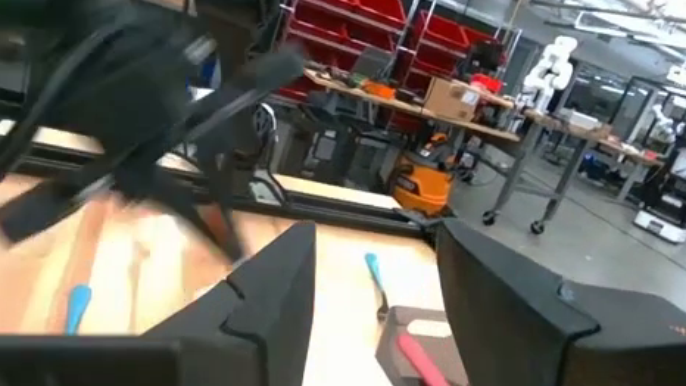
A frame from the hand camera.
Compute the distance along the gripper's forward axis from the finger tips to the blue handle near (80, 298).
~10.8 in

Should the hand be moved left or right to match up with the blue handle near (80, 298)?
left

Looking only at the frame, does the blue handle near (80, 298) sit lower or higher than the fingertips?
lower

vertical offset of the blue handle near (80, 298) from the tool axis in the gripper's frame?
9.0 in down

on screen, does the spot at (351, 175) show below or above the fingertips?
above

